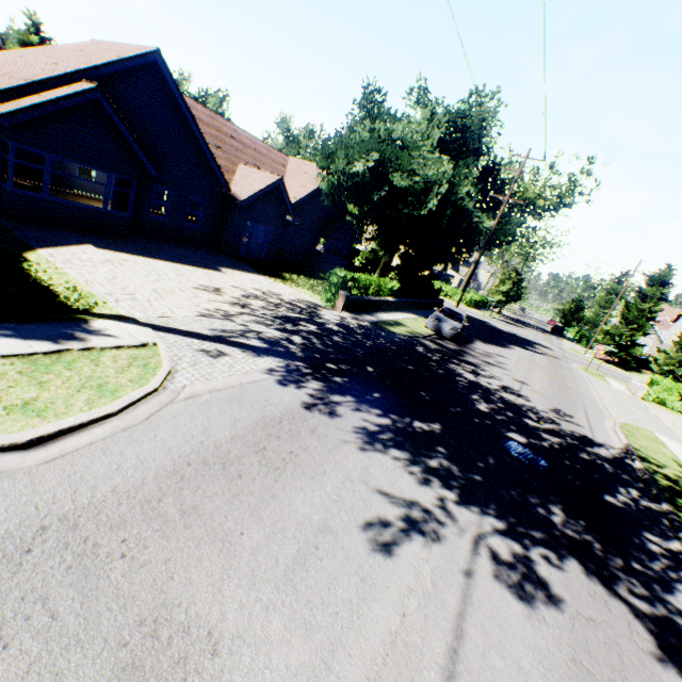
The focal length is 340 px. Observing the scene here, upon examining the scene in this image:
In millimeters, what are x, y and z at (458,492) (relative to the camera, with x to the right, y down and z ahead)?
(2134, 2752, 6180)

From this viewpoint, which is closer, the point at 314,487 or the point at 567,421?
the point at 314,487

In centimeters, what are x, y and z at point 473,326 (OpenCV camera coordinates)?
(1165, -126, 2994)

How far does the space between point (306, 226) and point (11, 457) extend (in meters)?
25.7

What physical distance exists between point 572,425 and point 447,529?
10087 mm

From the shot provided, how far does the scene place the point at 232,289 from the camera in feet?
45.3

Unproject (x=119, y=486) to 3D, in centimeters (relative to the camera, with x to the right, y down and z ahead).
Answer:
(-259, 171, 400)

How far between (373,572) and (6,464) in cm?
433

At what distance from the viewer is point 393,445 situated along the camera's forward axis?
6879mm

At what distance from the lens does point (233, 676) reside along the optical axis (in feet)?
9.10

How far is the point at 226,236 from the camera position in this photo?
68.0 feet

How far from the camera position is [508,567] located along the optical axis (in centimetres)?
491

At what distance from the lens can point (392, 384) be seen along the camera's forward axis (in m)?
10.1

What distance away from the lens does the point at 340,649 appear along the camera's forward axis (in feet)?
10.5

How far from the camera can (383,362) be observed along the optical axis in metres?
11.6

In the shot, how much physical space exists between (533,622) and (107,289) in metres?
11.3

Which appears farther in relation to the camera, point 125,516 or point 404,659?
point 125,516

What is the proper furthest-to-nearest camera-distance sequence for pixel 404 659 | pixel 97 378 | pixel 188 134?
pixel 188 134 > pixel 97 378 > pixel 404 659

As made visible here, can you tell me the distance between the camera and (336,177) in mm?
21594

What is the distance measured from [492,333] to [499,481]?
84.4ft

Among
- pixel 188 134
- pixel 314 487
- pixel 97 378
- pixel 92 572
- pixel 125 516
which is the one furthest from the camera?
pixel 188 134

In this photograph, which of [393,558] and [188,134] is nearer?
[393,558]

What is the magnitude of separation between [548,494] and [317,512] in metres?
5.47
